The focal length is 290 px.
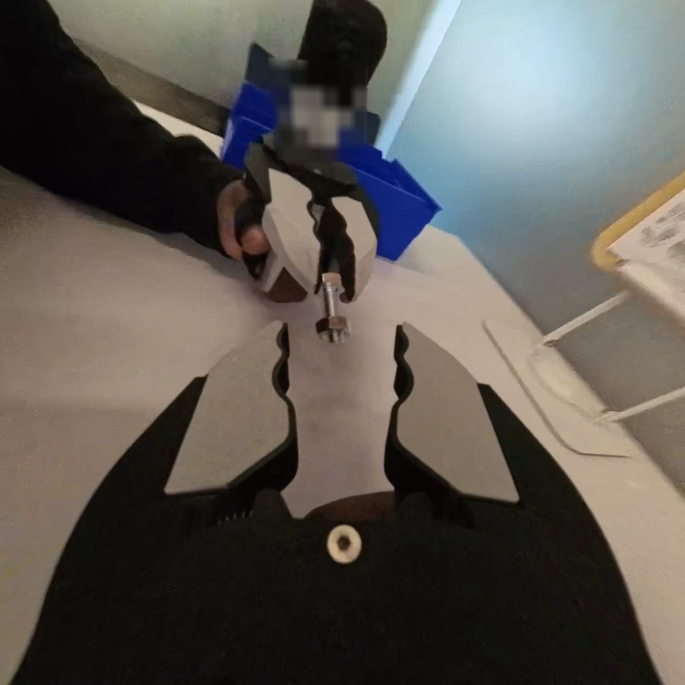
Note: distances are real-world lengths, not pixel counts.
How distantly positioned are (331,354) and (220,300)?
0.352ft

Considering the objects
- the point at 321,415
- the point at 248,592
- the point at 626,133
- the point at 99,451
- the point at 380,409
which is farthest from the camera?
the point at 626,133

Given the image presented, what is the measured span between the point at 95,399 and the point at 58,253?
0.428 feet

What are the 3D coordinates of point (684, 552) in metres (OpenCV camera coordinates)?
(0.352, 0.216, 0.296)

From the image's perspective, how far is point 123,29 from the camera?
88.0 cm

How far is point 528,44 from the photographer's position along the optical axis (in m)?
0.685

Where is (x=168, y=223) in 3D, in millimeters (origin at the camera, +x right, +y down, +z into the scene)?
(-167, -114, 275)

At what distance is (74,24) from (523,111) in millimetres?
1298

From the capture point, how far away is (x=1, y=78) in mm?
213

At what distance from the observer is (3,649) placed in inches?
3.80

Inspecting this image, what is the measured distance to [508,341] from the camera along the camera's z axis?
44.9 cm

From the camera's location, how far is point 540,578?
45 millimetres

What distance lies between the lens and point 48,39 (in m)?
0.223

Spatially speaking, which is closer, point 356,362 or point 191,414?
point 191,414

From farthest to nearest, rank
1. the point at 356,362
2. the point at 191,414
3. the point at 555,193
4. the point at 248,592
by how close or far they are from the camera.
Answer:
the point at 555,193 → the point at 356,362 → the point at 191,414 → the point at 248,592

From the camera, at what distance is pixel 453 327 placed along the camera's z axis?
406mm

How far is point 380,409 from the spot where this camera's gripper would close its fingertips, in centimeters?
12.6

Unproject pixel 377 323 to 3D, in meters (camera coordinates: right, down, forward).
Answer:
(0.040, -0.022, 0.330)

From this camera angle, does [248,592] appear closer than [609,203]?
Yes

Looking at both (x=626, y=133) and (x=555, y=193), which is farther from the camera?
(x=555, y=193)

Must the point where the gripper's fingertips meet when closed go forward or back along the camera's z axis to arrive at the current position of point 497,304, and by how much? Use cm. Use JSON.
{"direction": "forward", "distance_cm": 40.7}

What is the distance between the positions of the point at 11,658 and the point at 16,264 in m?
0.211

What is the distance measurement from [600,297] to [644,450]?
0.800ft

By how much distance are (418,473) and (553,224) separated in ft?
2.303

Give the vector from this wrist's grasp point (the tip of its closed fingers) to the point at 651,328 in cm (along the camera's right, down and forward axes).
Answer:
(46.0, -1.0, 28.4)

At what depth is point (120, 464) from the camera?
2.57 inches

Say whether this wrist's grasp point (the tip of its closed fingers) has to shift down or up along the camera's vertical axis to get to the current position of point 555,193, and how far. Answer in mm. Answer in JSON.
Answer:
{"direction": "up", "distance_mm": 289}
